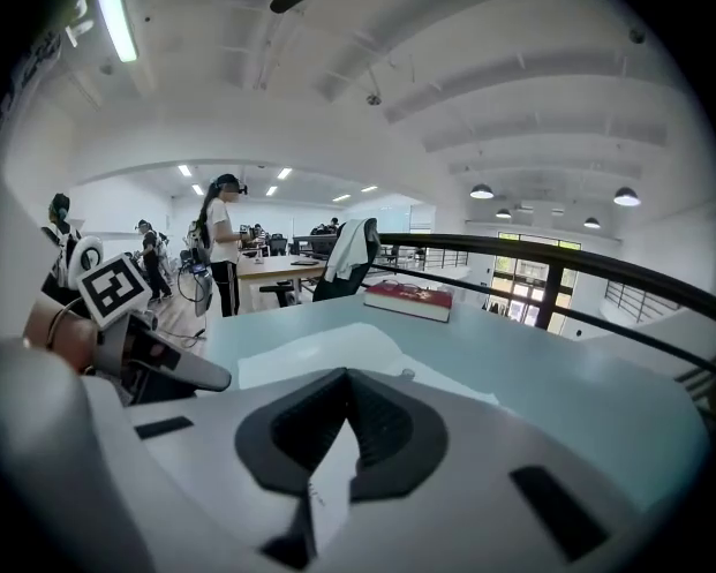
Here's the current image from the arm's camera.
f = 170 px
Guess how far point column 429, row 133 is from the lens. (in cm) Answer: 304.3 cm
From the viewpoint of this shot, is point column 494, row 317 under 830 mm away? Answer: yes
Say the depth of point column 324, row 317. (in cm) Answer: 48.7 cm
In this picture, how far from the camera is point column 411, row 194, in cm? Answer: 398.9 cm
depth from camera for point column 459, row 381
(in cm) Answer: 25.2 cm
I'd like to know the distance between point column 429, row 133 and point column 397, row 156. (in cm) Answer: 96.7 cm
